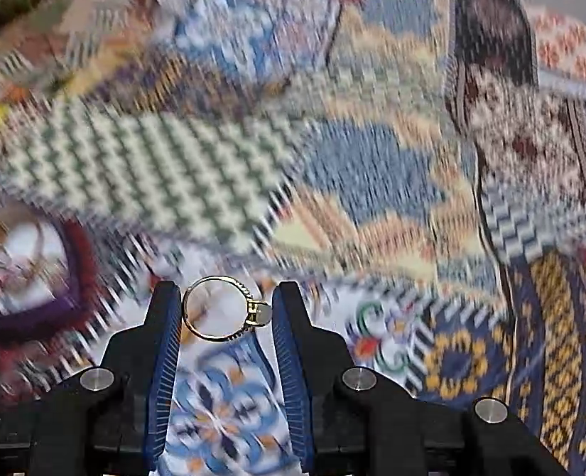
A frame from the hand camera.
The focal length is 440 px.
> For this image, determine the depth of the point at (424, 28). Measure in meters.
around 0.568 metres
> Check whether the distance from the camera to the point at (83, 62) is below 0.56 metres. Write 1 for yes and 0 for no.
0
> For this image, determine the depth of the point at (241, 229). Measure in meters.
around 0.290 metres
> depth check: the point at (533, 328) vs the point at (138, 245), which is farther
the point at (138, 245)
